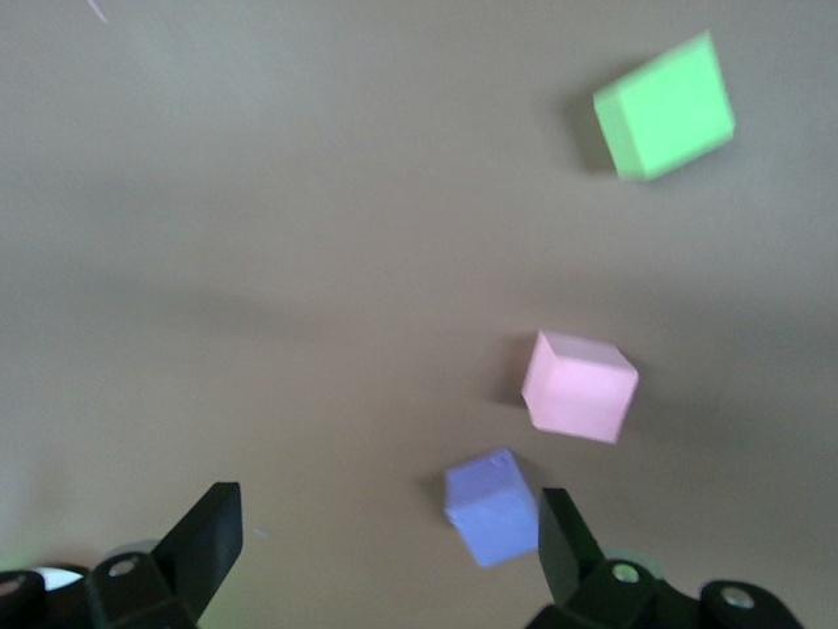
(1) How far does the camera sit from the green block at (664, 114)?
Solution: 31.5 cm
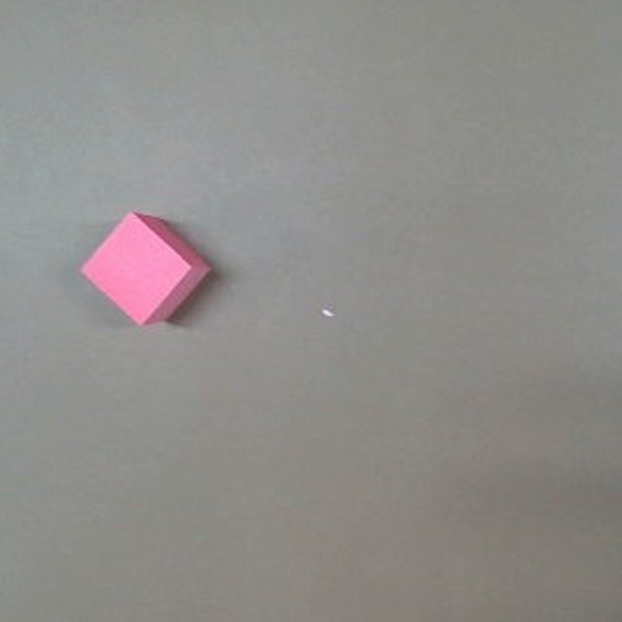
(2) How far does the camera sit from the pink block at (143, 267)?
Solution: 56.9 cm
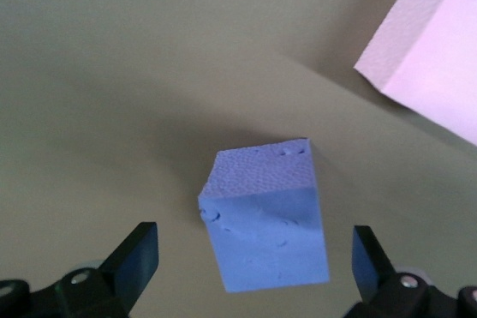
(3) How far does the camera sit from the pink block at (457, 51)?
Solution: 14.0 cm
